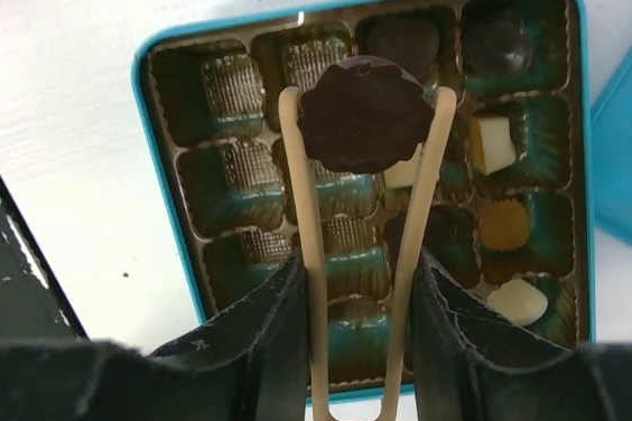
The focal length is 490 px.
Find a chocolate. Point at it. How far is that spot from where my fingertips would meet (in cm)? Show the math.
Where the fingertips would meet: pixel (361, 255), depth ≈ 15.0 cm
Chocolate: pixel (366, 115), depth ≈ 10.4 cm
Forward = object depth − fingertip depth = 10.4 − 15.0 = -4.6 cm
Right of the fingertips ≈ 0.2 cm
Down from the fingertips ≈ -3.5 cm
Distance = √(forward² + right² + down²) = √((-4.6)² + 0.2² + (-3.5)²) = 5.8 cm
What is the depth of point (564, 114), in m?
0.204
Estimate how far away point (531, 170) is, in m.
0.226
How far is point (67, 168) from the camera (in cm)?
26.5
